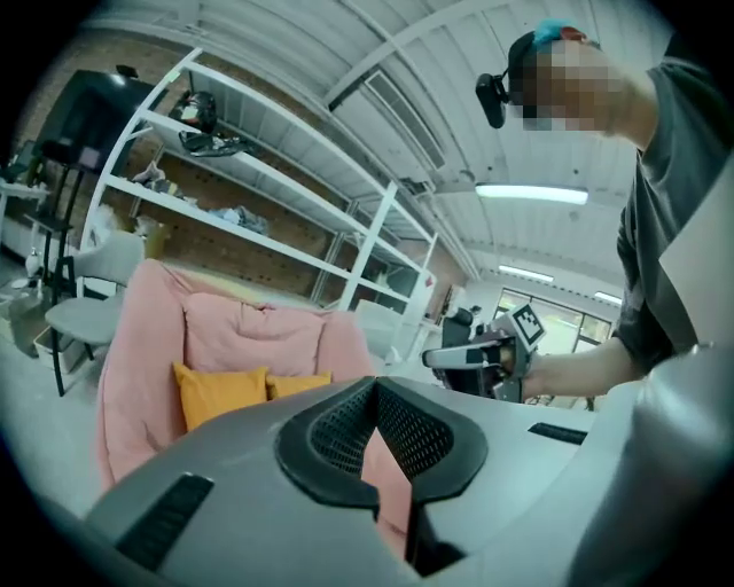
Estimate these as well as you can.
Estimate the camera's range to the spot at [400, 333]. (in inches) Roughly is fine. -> 94 inches from the camera.
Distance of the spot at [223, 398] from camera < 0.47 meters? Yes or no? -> yes
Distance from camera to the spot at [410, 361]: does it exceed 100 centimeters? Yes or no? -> yes
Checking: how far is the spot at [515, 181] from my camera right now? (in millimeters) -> Roughly 1575 millimeters from the viewpoint.
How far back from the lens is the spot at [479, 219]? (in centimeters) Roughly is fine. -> Depth: 279 centimeters.
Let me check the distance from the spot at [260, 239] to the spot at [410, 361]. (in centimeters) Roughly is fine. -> Roughly 289 centimeters.
